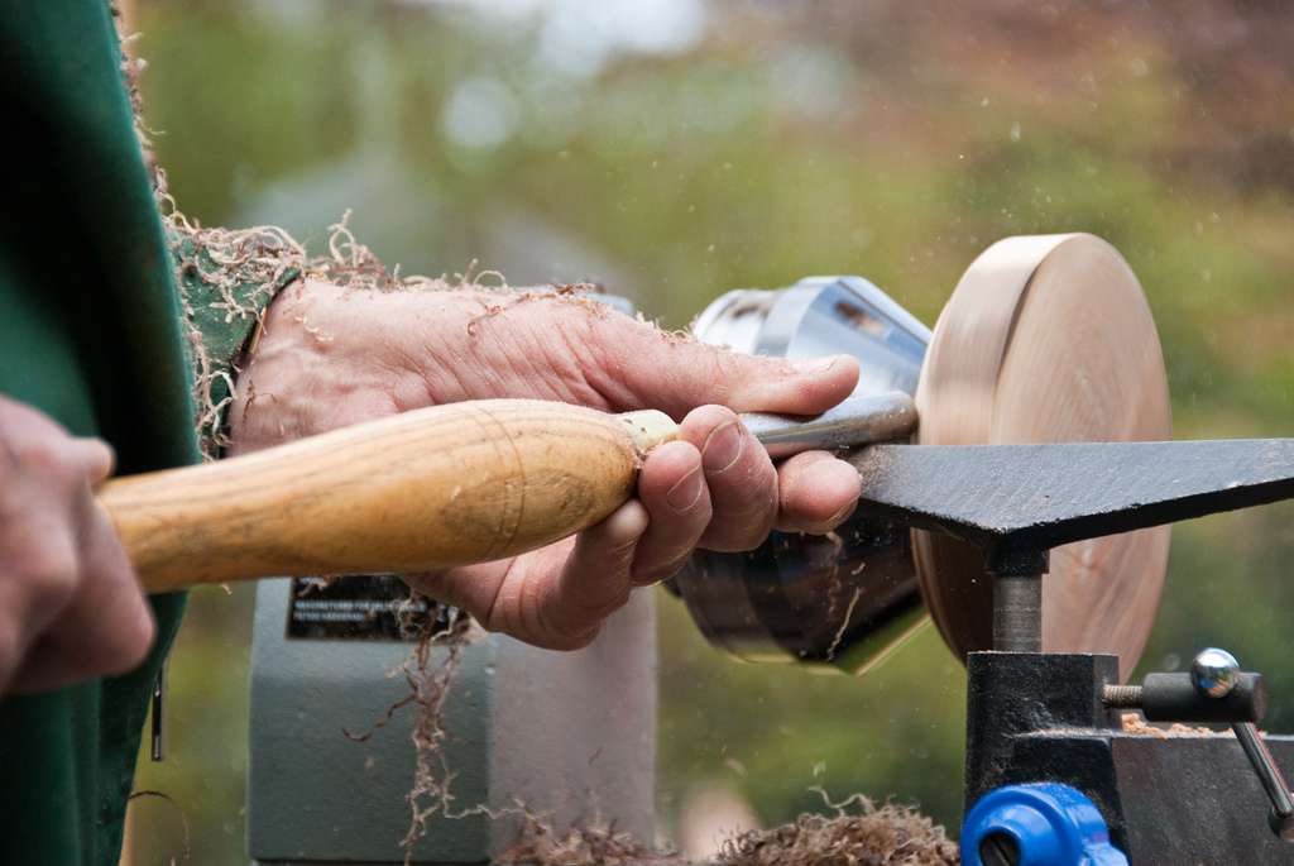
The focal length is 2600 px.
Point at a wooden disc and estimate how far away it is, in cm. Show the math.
Pixel: (1048, 390)
Endpoints: (1040, 238), (1057, 650)
Apparent size = √((1057 − 1040)² + (650 − 238)²) = 412 px
True size ≈ 11.8 cm
Distance from the camera = focal length × true size ÷ apparent size = 2600 × 11.8 ÷ 412 = 74.5 cm
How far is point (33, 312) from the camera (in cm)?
52.6
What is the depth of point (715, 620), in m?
0.825
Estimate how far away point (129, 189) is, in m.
0.528
